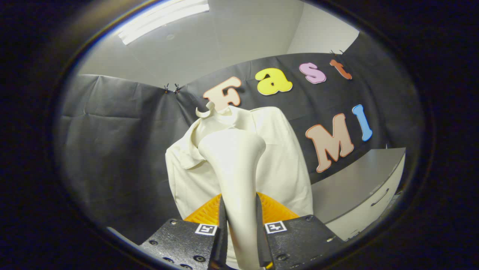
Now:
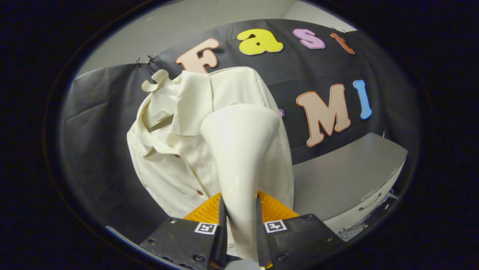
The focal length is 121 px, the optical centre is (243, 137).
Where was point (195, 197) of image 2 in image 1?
hidden
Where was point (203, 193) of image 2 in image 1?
hidden
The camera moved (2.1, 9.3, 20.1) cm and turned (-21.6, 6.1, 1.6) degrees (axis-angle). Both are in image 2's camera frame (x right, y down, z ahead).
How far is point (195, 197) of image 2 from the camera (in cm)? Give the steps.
Match in image 1: hidden, so can't triangulate
Estimated depth ≈ 20.4 cm
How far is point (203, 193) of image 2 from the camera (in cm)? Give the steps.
Match in image 1: hidden, so can't triangulate
Estimated depth ≈ 19.5 cm
